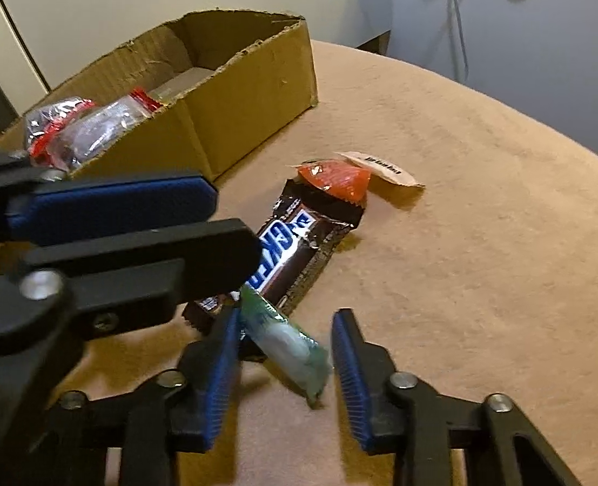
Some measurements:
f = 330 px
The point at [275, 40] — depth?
0.160 metres
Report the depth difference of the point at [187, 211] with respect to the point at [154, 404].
0.026 metres
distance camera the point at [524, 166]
0.163 metres
